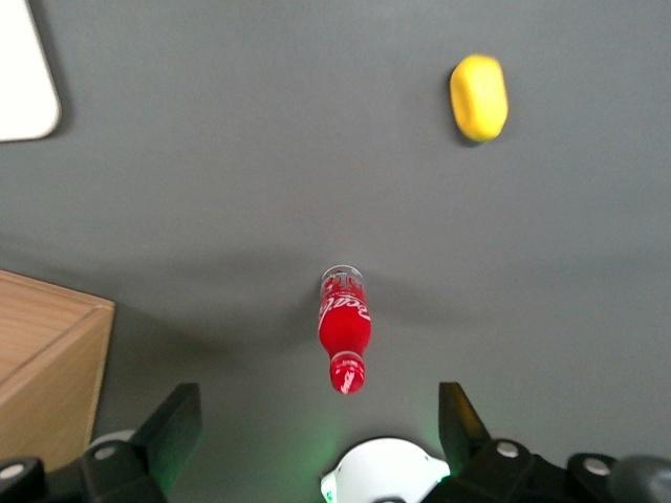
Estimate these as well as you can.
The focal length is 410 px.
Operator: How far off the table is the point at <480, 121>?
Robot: Its height is 3.2 cm.
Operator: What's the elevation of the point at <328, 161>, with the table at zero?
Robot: It's 0.0 cm up.
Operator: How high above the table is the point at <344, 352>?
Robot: Its height is 16.5 cm.
